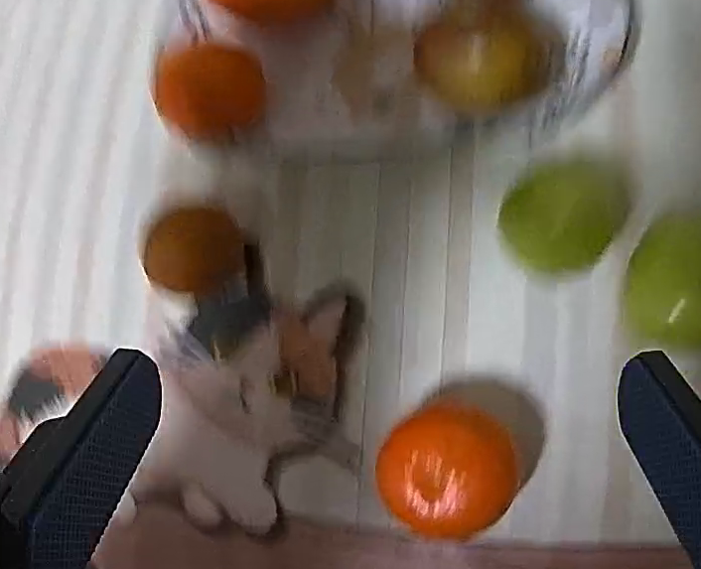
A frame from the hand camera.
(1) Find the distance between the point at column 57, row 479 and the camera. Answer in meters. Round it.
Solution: Its depth is about 0.08 m.
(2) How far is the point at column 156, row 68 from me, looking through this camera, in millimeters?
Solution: Estimated at 303 mm.
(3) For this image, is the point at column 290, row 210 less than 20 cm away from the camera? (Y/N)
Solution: N.
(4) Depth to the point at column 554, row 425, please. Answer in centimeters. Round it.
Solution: About 28 cm.
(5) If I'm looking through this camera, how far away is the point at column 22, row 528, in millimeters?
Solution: Roughly 70 mm.
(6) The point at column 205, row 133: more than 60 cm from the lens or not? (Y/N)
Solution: N.
